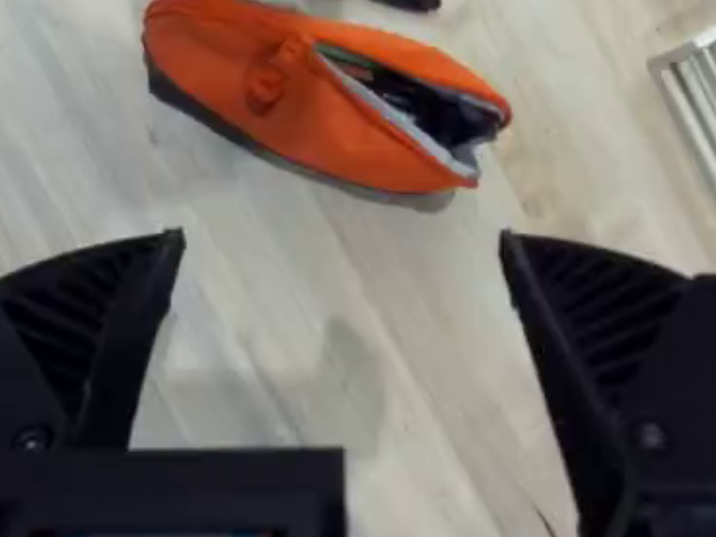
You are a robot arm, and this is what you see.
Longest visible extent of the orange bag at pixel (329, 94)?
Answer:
21.7 centimetres
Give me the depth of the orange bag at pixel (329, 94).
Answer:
40.8 centimetres
